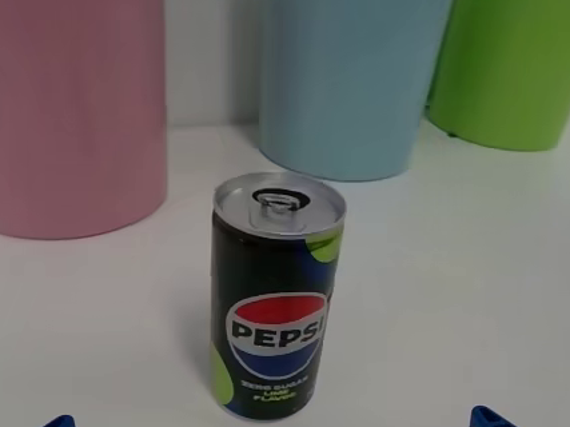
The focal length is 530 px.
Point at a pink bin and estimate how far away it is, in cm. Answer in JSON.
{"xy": [63, 34], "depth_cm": 28.2}
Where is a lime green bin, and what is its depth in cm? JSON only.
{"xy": [523, 26], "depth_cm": 49.3}
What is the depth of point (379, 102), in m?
0.422
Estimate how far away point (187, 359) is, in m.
0.270
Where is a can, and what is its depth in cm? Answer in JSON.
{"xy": [274, 256], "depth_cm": 18.9}
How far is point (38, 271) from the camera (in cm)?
32.4
